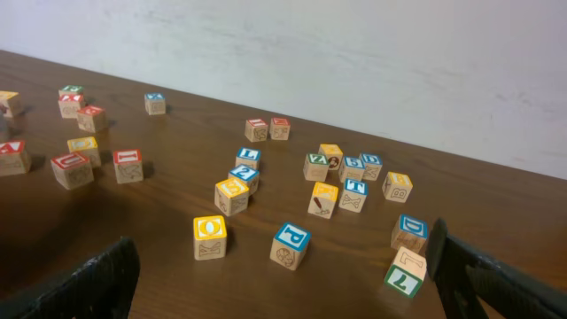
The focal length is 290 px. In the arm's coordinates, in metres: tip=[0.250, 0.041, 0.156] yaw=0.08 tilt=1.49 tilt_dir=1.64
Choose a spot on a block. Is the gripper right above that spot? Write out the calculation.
Block: at (290, 242)
Spot straight below the gripper: below the image
Offset right in the image: about 0.025 m
Offset up in the image: about 0.138 m
Image right, in the arm's axes = (cos(yaw), sin(yaw)) = (cos(0.08), sin(0.08)) = (0.997, 0.080)
Image up, in the arm's axes = (-sin(yaw), cos(yaw)) = (-0.080, 0.997)
Move = offset right * image right + offset up * image up = 0.025 * (0.997, 0.080) + 0.138 * (-0.080, 0.997) = (0.014, 0.140) m
Target = tip + move = (0.250, 0.041) + (0.014, 0.140) = (0.264, 0.181) m
Distance to move = sqrt(0.014^2 + 0.140^2) = 0.141 m
Lined up (within 0.02 m)? 0.141 >= 0.02, so no
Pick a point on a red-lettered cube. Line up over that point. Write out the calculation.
Red-lettered cube: at (72, 167)
Spot straight below the gripper: below the image
Offset right in the image: about -0.226 m
Offset up in the image: about 0.212 m
Image right, in the arm's axes = (cos(yaw), sin(yaw)) = (cos(0.08), sin(0.08)) = (0.997, 0.080)
Image up, in the arm's axes = (-sin(yaw), cos(yaw)) = (-0.080, 0.997)
Move = offset right * image right + offset up * image up = -0.226 * (0.997, 0.080) + 0.212 * (-0.080, 0.997) = (-0.242, 0.193) m
Target = tip + move = (0.250, 0.041) + (-0.242, 0.193) = (0.008, 0.234) m
Distance to move = sqrt((-0.242)^2 + 0.193^2) = 0.310 m
Lined up to begin with (within 0.02 m)? 0.310 >= 0.02, so no
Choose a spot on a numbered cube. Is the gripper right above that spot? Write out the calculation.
Numbered cube: at (404, 278)
Spot straight below the gripper: below the image
Offset right in the image: about 0.141 m
Offset up in the image: about 0.124 m
Image right, in the arm's axes = (cos(yaw), sin(yaw)) = (cos(0.08), sin(0.08)) = (0.997, 0.080)
Image up, in the arm's axes = (-sin(yaw), cos(yaw)) = (-0.080, 0.997)
Move = offset right * image right + offset up * image up = 0.141 * (0.997, 0.080) + 0.124 * (-0.080, 0.997) = (0.131, 0.135) m
Target = tip + move = (0.250, 0.041) + (0.131, 0.135) = (0.381, 0.176) m
Distance to move = sqrt(0.131^2 + 0.135^2) = 0.188 m
Lined up (within 0.02 m)? 0.188 >= 0.02, so no
